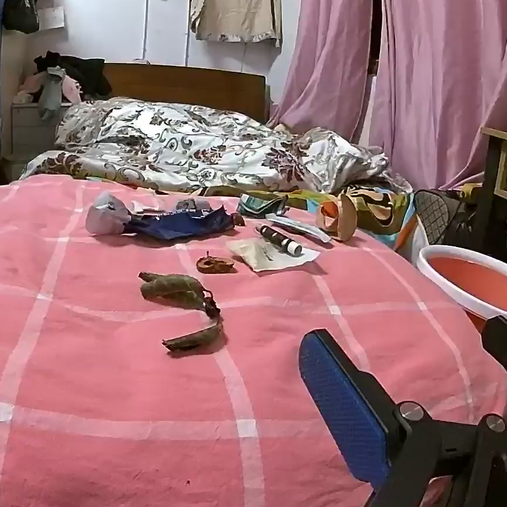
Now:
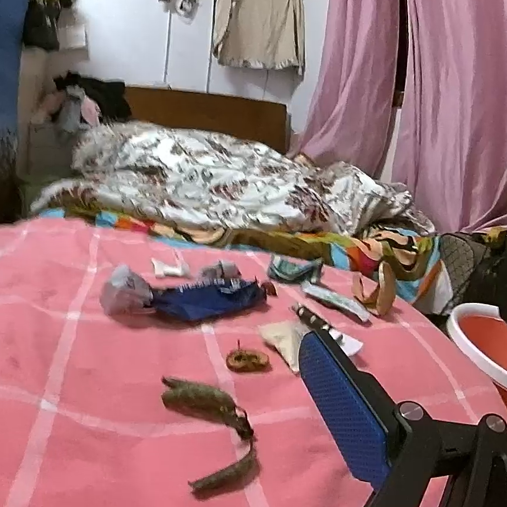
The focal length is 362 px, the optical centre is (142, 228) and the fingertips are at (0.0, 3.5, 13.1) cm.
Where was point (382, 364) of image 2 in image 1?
[341, 272]
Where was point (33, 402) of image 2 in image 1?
[31, 295]
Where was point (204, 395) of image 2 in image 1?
[176, 282]
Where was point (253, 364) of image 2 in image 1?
[220, 266]
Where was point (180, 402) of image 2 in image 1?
[155, 292]
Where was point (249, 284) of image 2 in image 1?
[216, 211]
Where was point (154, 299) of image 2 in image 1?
[133, 221]
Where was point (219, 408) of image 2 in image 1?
[189, 293]
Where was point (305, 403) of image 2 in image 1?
[267, 296]
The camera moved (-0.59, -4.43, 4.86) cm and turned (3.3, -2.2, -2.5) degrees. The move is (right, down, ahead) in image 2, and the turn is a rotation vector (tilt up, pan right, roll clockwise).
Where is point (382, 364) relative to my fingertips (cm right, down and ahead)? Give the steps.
Match in image 1: (341, 272)
Lens distortion: too large to triangulate
Estimated depth ≈ 23.1 cm
Right of the camera ≈ 19.4 cm
Down from the camera ≈ 11.0 cm
Offset = (right, down, depth) − fingertips = (19.4, 11.0, 23.1) − (0.0, 3.5, 13.1) = (19.4, 7.5, 10.0) cm
If I closed now, would that point be between the fingertips? no
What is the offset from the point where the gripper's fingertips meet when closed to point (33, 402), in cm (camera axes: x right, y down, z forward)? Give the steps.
Match in image 1: (31, 295)
Lens distortion: too large to triangulate
Estimated depth ≈ 18.3 cm
Right of the camera ≈ -6.2 cm
Down from the camera ≈ 10.0 cm
Offset = (right, down, depth) − fingertips = (-6.2, 10.0, 18.3) − (0.0, 3.5, 13.1) = (-6.2, 6.5, 5.2) cm
If I closed now, would that point be between the fingertips? no
